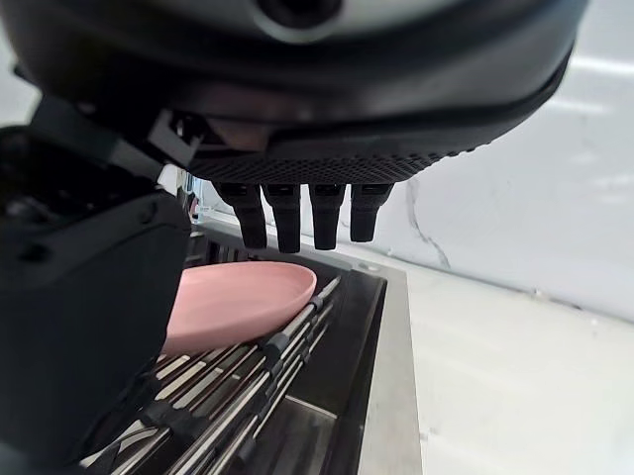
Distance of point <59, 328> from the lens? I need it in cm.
Close to 6.0 cm.

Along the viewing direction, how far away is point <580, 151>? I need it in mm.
Looks like 414 mm.

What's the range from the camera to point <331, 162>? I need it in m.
0.073 m.

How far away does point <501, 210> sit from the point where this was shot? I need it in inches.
The camera is 18.0 in from point <501, 210>.

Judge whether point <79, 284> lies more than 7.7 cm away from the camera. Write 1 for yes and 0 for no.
0

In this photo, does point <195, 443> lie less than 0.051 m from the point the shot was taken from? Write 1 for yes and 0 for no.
0

